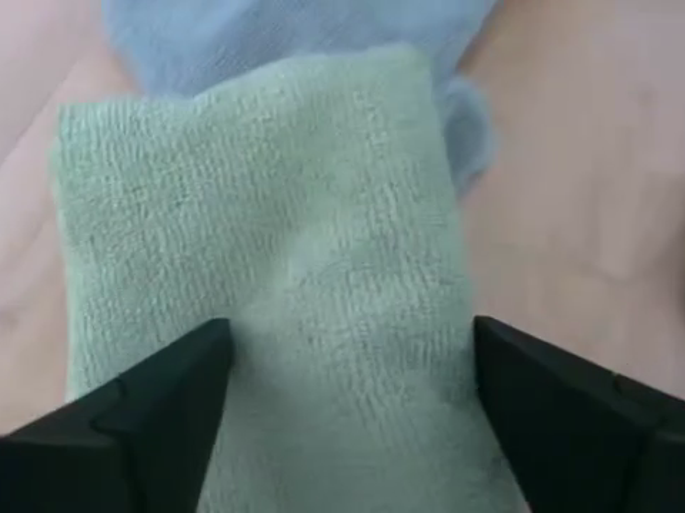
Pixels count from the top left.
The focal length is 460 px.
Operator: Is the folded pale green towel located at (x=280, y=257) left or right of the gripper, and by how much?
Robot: 1.7 cm to the left
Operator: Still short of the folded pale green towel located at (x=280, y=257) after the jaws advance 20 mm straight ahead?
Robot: no
